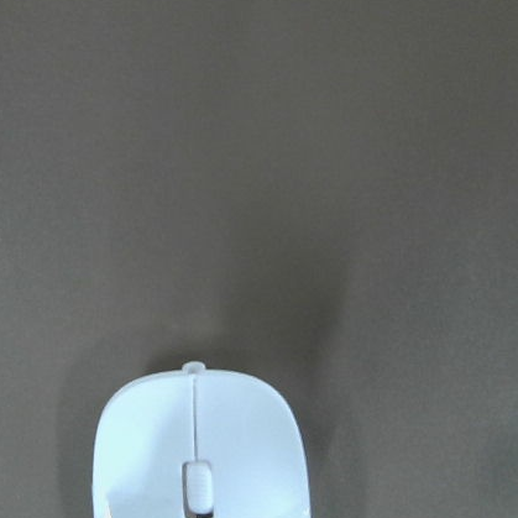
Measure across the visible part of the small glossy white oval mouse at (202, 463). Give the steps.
Physical size ≈ 5.4 cm
Edges: (94, 463), (304, 463)
Size in the image = 304 - 94 = 210 px
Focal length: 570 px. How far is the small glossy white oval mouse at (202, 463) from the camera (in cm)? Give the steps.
Depth = focal length · physical size / size in the image = 570 · 5.4 / 210 = 14.7 cm
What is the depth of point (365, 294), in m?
0.157
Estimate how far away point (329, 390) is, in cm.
16.7
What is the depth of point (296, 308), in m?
0.159
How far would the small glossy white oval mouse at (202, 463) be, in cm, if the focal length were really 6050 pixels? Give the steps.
Depth = focal length · physical size / size in the image = 6050 · 5.4 / 210 = 155.6 cm
